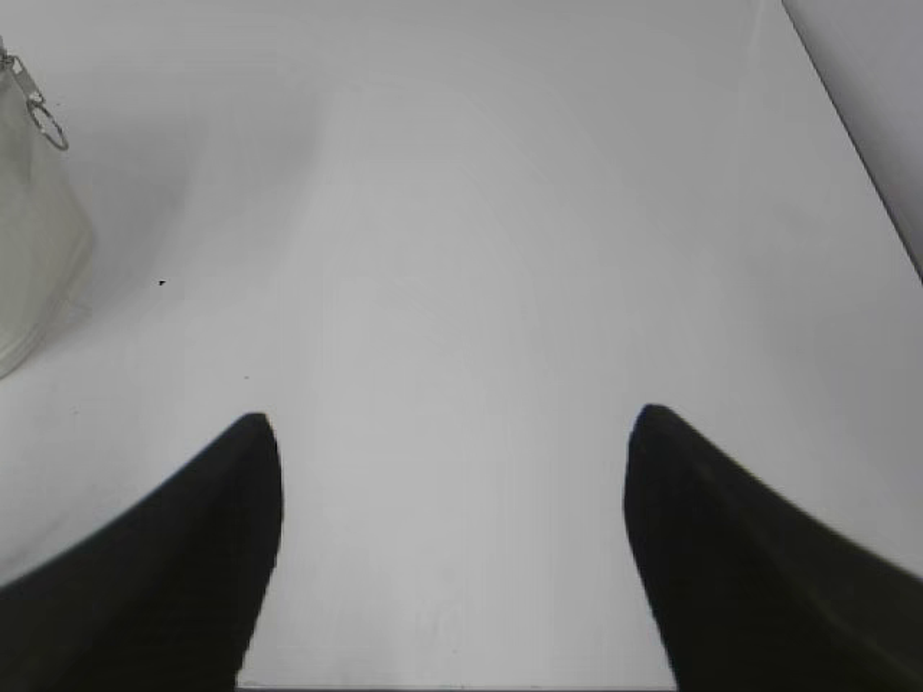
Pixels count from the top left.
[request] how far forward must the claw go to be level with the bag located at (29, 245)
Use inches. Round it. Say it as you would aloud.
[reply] Ten inches.
